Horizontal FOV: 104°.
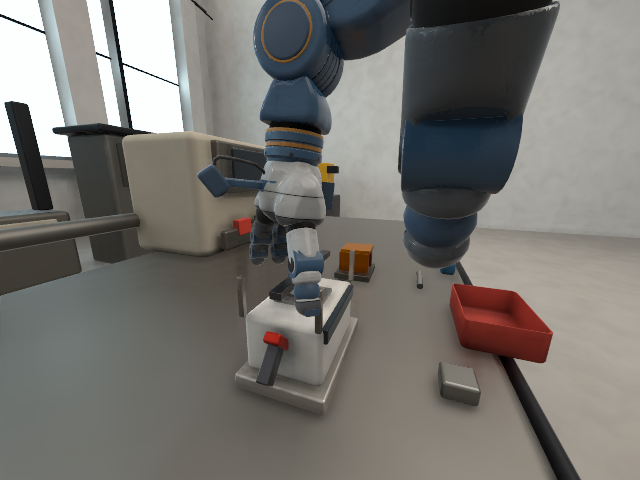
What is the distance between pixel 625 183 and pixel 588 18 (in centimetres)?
315.9

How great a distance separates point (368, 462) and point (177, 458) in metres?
0.20

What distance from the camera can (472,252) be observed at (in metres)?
3.99

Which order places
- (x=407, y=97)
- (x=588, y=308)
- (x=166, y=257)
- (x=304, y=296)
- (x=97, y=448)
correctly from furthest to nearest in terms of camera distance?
(x=588, y=308) → (x=166, y=257) → (x=97, y=448) → (x=304, y=296) → (x=407, y=97)

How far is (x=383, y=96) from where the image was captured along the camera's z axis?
6.05 meters

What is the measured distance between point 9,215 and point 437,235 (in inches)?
151.48

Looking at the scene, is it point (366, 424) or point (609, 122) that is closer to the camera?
point (366, 424)

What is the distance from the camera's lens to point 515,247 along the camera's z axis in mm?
4298

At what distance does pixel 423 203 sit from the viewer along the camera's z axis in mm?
77

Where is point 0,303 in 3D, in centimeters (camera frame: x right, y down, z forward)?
(-71.6, 14.2, 56.6)

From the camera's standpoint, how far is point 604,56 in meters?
4.67

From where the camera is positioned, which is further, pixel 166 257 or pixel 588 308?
pixel 588 308

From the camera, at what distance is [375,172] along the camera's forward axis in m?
6.50

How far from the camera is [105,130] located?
2.76 m

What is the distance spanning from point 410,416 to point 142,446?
0.30 metres

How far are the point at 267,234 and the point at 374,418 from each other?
25.6cm

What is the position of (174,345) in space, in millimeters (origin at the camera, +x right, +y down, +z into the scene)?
(-248, 180, 431)

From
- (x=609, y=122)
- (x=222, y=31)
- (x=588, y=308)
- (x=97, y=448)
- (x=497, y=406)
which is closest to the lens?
(x=97, y=448)

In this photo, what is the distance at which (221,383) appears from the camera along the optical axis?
35.2 cm

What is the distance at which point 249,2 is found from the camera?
6.62 meters

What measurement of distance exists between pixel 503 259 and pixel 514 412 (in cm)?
412.0

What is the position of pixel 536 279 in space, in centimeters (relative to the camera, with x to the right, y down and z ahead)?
(251.4, 45.9, 293.3)

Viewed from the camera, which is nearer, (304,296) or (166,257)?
(304,296)
